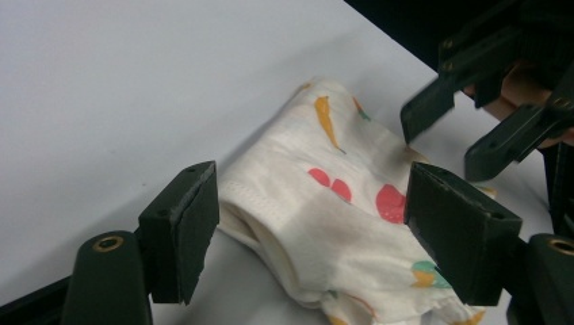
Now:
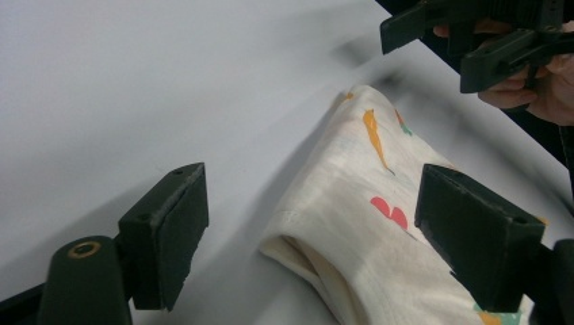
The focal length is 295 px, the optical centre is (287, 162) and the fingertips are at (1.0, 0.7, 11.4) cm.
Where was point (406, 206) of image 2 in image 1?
[352, 180]
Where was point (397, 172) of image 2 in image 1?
[348, 152]
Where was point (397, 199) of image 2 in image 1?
[341, 173]
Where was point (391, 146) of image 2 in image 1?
[345, 129]
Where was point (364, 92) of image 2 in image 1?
[321, 82]
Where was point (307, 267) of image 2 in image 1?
[248, 234]
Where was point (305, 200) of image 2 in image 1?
[242, 170]
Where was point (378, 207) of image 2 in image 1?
[315, 177]
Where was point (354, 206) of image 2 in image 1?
[288, 175]
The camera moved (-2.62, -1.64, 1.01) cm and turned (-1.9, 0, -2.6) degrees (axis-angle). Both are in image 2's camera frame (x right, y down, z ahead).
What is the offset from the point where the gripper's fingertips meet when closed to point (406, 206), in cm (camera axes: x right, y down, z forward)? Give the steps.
In image 1: (352, 180)
Lens distortion: small
With the camera's turn undone = (352, 180) rotated by (1.9, 0, 2.6) degrees = (351, 173)
Parallax in x = 351 − 406 = -55 px
Pixels from centre = 351 − 287 = 64 px
Depth = (focal length × move right − pixels from centre × move ahead) / parallax = (295 × (-2.62) − 64 × 1.01) / (-55) = (-772.9 − 64.64) / (-55) = -837.54 / (-55) = 15.2 cm
Right of the camera = (x − centre x) × depth / focal length = (406 − 287) × 15.2 / 295 = 6.1 cm
Down from the camera = (y − centre y) × depth / focal length = (206 − 162) × 15.2 / 295 = 2.3 cm
From the fingertips = (right, down, depth) − fingertips = (6.1, 2.3, 15.2) − (1.0, 0.7, 11.4) = (5.1, 1.6, 3.8) cm
Would closing now pinch that exact spot? no
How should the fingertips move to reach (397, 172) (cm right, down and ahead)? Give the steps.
In image 1: (348, 152)
Lens distortion: small
With the camera's turn undone = (348, 152) rotated by (1.9, 0, 2.6) degrees = (349, 145)
Parallax in x = 349 − 397 = -48 px
Pixels from centre = 349 − 287 = 62 px
Depth = (focal length × move right − pixels from centre × move ahead) / parallax = (295 × (-2.62) − 62 × 1.01) / (-48) = (-772.9 − 62.62) / (-48) = -835.52 / (-48) = 17.4 cm
Right of the camera = (x − centre x) × depth / focal length = (397 − 287) × 17.4 / 295 = 6.5 cm
Down from the camera = (y − centre y) × depth / focal length = (172 − 162) × 17.4 / 295 = 0.6 cm
From the fingertips = (right, down, depth) − fingertips = (6.5, 0.6, 17.4) − (1.0, 0.7, 11.4) = (5.5, -0.1, 6.0) cm
Would closing now pinch that exact spot? no
